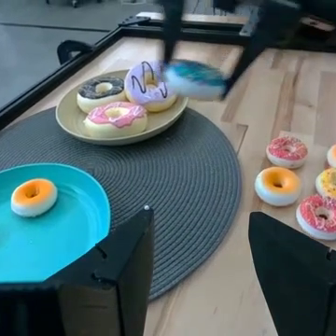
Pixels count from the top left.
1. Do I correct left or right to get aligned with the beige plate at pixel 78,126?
I'm going with left.
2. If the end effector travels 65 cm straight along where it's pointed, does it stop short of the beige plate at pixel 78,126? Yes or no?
No
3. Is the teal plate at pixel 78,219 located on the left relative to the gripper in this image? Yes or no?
Yes
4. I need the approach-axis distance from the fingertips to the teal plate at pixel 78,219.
18.6 cm more.
